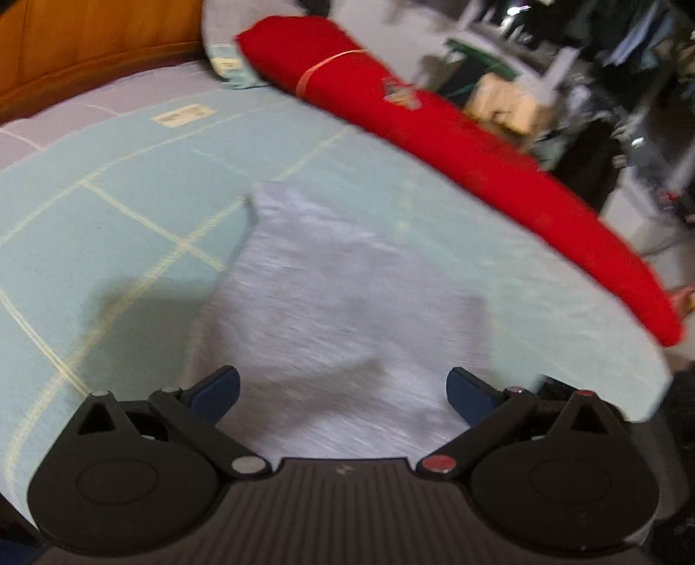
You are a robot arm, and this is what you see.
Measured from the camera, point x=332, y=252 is 12.2 inches away.
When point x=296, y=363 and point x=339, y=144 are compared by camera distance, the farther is point x=339, y=144.
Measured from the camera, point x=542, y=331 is 16.9 inches away.
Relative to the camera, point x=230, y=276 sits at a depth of 9.4 inches.
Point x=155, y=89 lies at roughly 18.3 inches from the camera.
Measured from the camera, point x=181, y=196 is 11.8 inches away.
